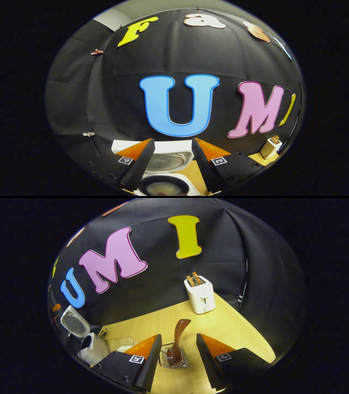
Question: Quick one: the light wooden table at <231, 328> nearer the lens than the dark wooden spoon at <177, 337>?
Answer: Nope

Question: What's the depth to the toaster at <200, 294>?
Answer: Around 374 mm

Question: I'd like the distance from the camera to the surface at <209, 274>.
Answer: Around 500 mm

Question: Depth estimate for the surface at <194, 263>, please.
Answer: Around 457 mm

Question: What distance separates the surface at <111, 333> from the surface at <194, 263>?
Answer: Around 856 mm

Question: What's the range from the camera to the surface at <193, 335>?
Answer: Around 340 mm

Question: Say the depth of the surface at <111, 333>.
Answer: Around 525 mm

Question: Tell me the distance from the viewpoint to the surface at <175, 245>.
Answer: Around 358 mm

